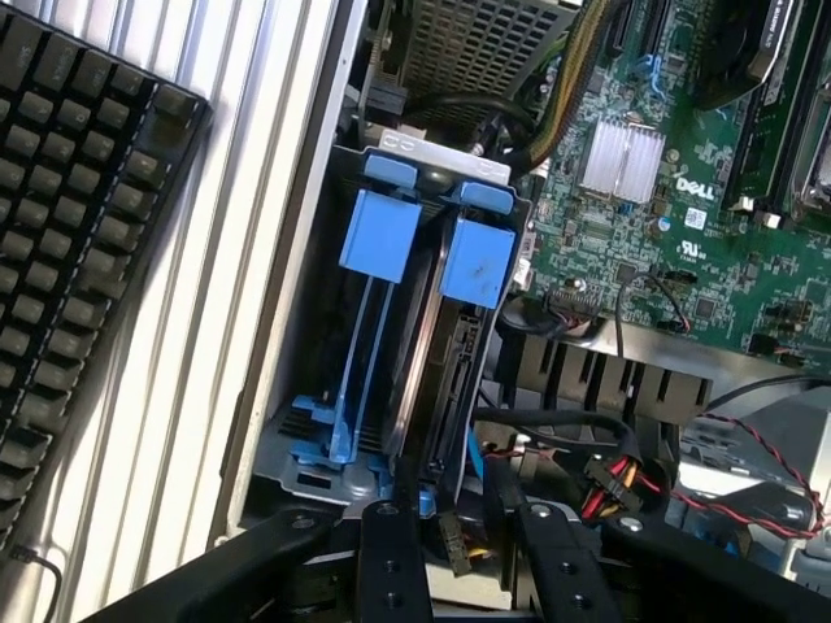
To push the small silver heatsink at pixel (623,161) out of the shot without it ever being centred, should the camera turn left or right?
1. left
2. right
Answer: 1
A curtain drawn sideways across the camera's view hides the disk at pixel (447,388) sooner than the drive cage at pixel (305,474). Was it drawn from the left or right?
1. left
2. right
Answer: 2
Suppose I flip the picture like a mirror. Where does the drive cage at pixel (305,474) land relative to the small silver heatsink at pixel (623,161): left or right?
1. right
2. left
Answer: 1
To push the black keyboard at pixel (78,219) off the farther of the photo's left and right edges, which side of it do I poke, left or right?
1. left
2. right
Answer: 1
